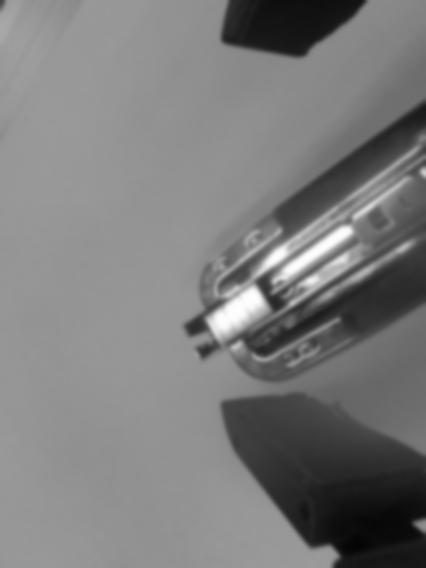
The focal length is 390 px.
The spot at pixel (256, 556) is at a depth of 7.1 in.
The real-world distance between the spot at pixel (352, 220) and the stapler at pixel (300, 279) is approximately 1.0 in.
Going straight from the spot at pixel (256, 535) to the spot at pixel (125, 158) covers 7.4 in.
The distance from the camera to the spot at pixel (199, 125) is 6.7 in.
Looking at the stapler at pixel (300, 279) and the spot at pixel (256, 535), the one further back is the spot at pixel (256, 535).
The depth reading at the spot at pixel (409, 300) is 4.9 in.
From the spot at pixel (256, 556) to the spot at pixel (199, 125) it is 7.7 in.
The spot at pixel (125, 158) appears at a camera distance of 7.7 in.
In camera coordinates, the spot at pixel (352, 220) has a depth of 4.4 in.
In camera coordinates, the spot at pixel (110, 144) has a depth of 7.8 in.
